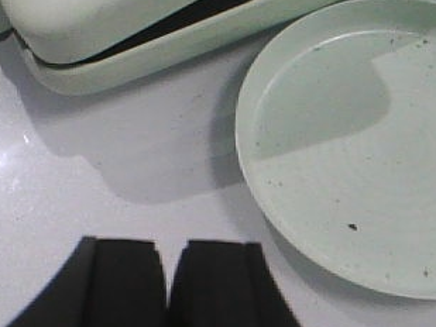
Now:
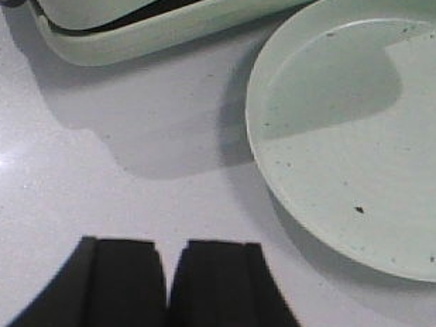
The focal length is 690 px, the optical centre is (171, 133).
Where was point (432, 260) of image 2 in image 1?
[426, 274]
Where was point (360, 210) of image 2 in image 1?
[353, 227]
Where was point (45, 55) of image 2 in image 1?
[33, 84]
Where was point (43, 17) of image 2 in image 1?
[27, 51]
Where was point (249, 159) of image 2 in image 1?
[240, 181]
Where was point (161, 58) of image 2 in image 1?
[149, 80]
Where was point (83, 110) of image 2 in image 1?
[74, 137]
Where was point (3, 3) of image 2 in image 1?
out of view
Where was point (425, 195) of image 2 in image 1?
[417, 209]
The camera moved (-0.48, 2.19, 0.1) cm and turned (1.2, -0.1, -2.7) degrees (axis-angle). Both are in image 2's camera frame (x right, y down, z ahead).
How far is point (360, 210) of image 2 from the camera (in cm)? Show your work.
Match in image 1: (353, 227)
Lens distortion: small
Without the rotation = (353, 227) rotated by (-1.2, 0.1, 2.7) degrees = (350, 250)
Shift in y = 250 - 210 = 40 px
Pixels from centre = 250 - 133 = 117 px
Depth = (focal length * move down - pixels from centre * move ahead) / shift = (690 * 2.19 - 117 * 0.1) / 40 = (1511.1 - 11.7) / 40 = 1499.4 / 40 = 37.5 cm
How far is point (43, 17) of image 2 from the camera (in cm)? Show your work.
Match in image 1: (27, 51)
Lens distortion: small
Without the rotation = (27, 51) rotated by (-1.2, 0.1, 2.7) degrees = (32, 59)
Shift in y = 59 - 17 = 42 px
Pixels from centre = 59 - 133 = -74 px
Depth = (focal length * move down - pixels from centre * move ahead) / shift = (690 * 2.19 - (-74) * 0.1) / 42 = (1511.1 - (-7.4)) / 42 = 1518.5 / 42 = 36.2 cm
